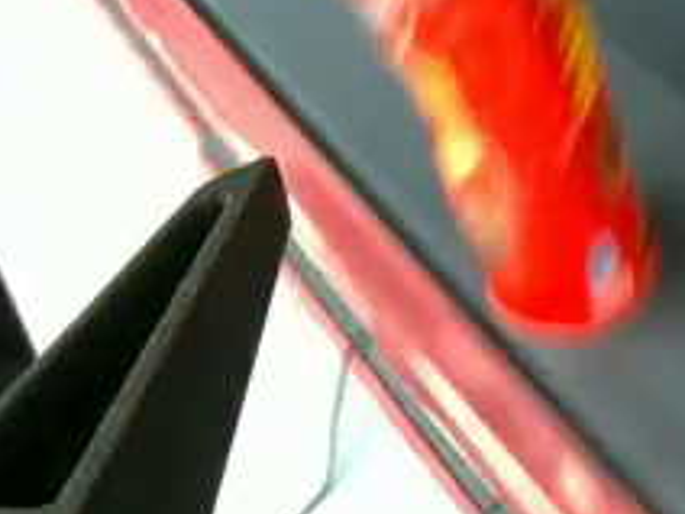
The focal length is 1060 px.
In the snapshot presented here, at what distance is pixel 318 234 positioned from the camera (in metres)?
0.48

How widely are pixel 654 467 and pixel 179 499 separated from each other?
0.883 ft

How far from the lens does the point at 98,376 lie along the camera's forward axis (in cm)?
9.9

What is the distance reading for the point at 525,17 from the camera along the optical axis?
27.5 centimetres

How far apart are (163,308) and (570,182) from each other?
0.23 meters

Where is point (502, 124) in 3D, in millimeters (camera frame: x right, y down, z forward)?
(46, -38, 301)

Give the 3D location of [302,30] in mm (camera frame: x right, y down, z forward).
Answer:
(-18, -112, 540)

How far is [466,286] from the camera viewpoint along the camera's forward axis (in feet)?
1.35

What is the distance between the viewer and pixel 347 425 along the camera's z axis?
59.02 inches

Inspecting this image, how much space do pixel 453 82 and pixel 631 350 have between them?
13.2 cm

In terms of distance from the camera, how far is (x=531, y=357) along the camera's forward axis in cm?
38.2

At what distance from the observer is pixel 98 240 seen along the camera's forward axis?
1.84 m

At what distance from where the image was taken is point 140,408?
9.4cm

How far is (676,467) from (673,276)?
7.5 cm

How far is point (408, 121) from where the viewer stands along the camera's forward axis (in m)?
0.47

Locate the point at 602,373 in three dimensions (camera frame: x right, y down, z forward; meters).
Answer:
(0.091, 0.041, 0.366)
